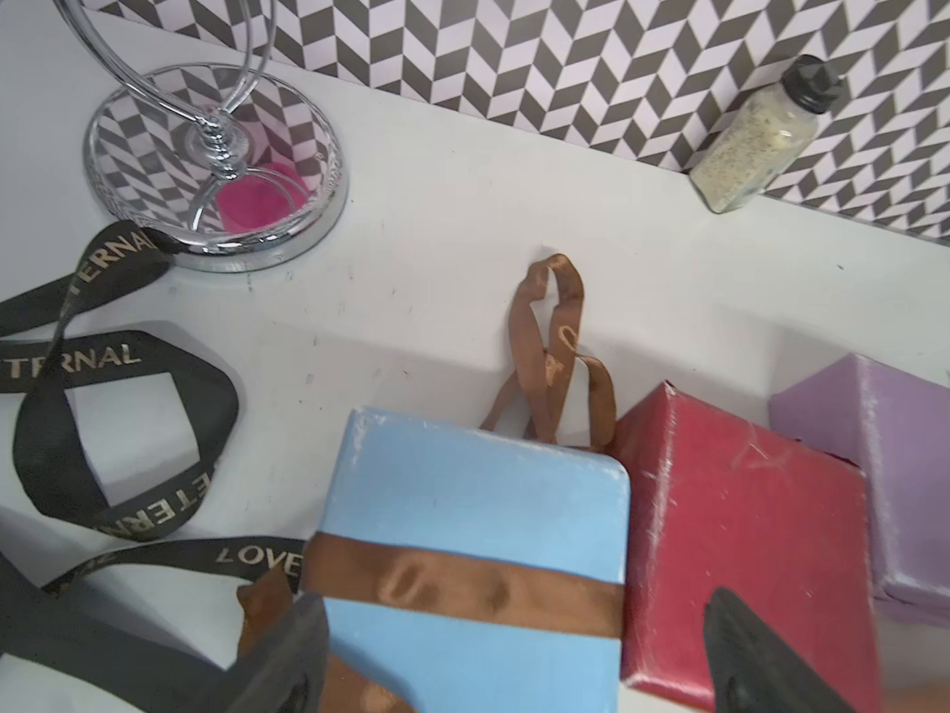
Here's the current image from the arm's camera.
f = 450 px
1. Could you estimate how far the light blue gift box is from the camera, in centimetres?
I'd estimate 19.6 centimeters.
2. I'm wondering how far the light blue gift box at column 431, row 484 is from the black lettered ribbon at column 21, row 621. I need it in centimetres.
19.3 centimeters or so.
3. In this picture, how far from the camera is the brown ribbon at column 417, row 579, in centimetres?
Somewhere near 18.2 centimeters.
